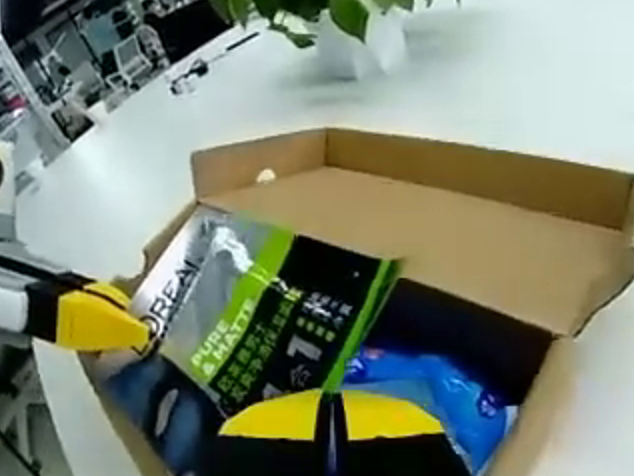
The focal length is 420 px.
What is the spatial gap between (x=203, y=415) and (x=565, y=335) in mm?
149

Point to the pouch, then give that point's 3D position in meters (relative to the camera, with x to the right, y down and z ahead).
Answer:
[269, 307], at (-0.020, 0.028, 0.171)

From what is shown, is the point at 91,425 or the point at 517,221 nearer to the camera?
the point at 517,221

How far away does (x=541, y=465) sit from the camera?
0.574 ft

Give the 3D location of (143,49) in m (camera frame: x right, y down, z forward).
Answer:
(-2.119, -2.236, 4.408)

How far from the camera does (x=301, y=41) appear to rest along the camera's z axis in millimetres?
688

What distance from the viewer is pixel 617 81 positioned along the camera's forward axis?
1.178ft

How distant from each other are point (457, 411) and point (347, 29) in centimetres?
44.7

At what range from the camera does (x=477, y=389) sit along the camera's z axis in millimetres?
183

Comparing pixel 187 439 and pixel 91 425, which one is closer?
pixel 187 439

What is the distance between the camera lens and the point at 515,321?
0.153m

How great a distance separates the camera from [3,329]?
0.542 ft

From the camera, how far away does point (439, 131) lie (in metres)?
0.431

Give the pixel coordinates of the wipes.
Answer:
(437, 407)

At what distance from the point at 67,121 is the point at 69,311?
5385 millimetres

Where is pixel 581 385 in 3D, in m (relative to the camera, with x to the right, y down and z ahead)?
(0.147, 0.086, 0.194)

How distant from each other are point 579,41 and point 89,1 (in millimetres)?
6665

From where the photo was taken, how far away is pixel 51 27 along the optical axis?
4.783m

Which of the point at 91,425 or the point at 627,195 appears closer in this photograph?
the point at 627,195
